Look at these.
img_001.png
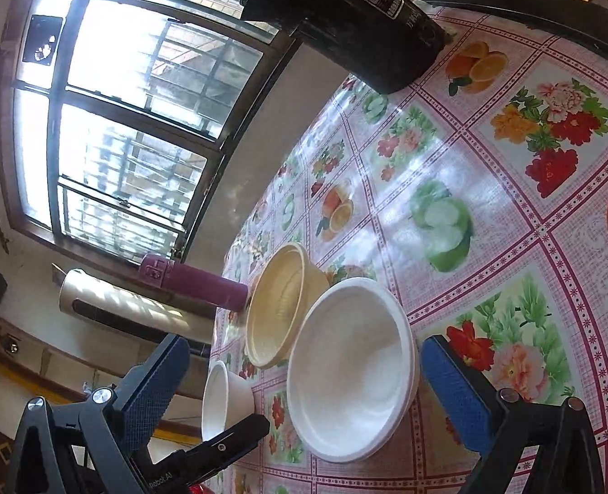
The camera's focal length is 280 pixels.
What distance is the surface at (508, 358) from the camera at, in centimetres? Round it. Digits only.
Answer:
12
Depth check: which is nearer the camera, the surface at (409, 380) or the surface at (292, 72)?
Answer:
surface at (409, 380)
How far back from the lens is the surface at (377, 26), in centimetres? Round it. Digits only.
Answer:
24
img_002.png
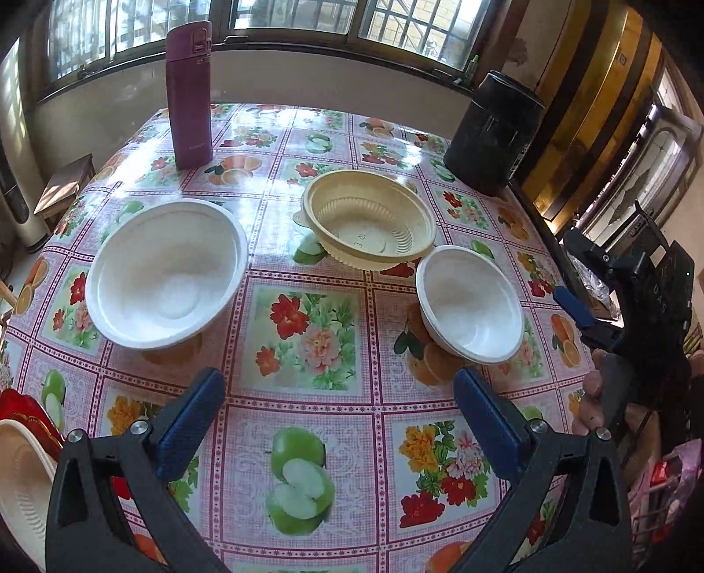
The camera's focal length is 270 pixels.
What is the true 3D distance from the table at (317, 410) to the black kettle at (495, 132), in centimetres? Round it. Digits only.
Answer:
52
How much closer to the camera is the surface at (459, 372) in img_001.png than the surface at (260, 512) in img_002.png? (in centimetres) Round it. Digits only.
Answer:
6
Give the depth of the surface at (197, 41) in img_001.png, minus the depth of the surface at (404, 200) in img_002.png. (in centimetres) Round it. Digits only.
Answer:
73
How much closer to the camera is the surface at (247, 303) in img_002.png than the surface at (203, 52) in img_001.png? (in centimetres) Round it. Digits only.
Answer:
85
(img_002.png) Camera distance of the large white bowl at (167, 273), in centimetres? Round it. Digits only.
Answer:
24
